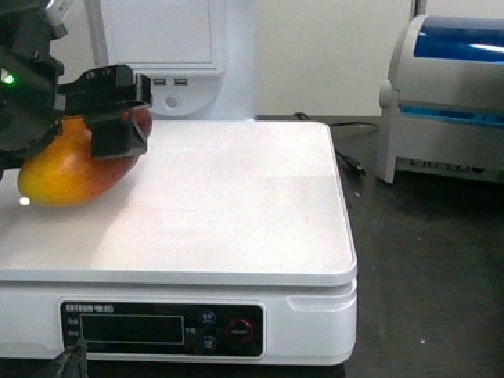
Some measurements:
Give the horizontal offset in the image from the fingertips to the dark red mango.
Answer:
140 mm to the left
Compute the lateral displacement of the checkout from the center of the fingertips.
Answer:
159 mm to the right
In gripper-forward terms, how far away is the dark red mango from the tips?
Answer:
270 mm
